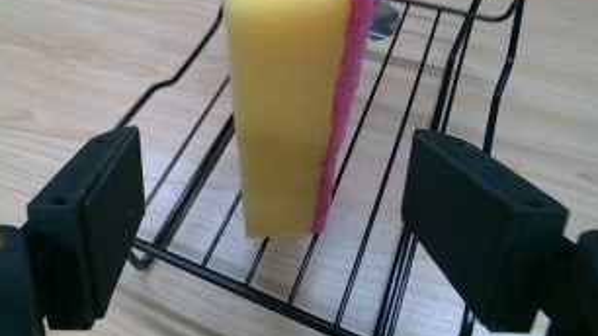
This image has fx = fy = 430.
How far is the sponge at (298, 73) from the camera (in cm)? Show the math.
True size: about 2.9 cm
Endpoints: (231, 73), (360, 73)
Apparent size = 360 - 231 = 129 px
Depth = focal length * true size / apparent size = 430 * 2.9 / 129 = 9.7 cm
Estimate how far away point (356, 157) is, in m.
0.230
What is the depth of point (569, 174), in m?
0.212
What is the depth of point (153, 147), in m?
0.244
